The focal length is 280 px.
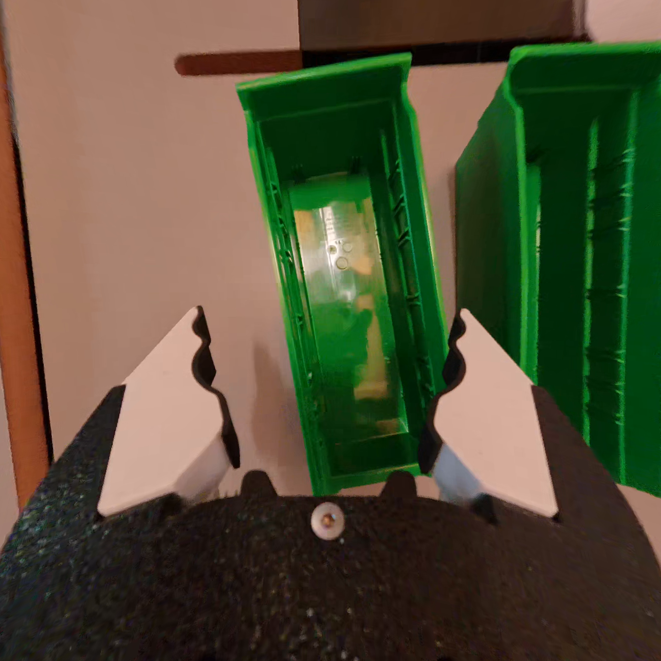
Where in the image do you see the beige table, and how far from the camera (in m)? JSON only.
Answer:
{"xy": [125, 179], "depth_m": 0.266}

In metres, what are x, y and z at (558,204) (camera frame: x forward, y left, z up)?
(0.246, -0.202, 0.112)

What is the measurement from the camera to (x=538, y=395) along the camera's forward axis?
8.1cm

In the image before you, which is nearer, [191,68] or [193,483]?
[193,483]

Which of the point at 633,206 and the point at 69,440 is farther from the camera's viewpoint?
the point at 69,440

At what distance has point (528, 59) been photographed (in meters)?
0.167

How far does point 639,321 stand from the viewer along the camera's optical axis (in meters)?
0.188

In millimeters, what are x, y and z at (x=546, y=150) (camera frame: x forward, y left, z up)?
(248, -193, 161)

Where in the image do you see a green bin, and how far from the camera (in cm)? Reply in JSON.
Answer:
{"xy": [343, 286], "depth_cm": 27.2}

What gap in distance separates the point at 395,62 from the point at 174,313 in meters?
0.263

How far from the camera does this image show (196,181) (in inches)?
10.50

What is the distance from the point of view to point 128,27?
10.16 inches

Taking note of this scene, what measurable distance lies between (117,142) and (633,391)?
47.6 cm

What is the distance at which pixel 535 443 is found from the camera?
0.068m

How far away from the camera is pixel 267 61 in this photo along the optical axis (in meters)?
0.262

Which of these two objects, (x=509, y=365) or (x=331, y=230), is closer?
(x=509, y=365)

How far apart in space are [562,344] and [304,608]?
29.5 centimetres

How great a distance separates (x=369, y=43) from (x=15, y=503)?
0.547 metres

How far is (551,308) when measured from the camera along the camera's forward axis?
10.07 inches
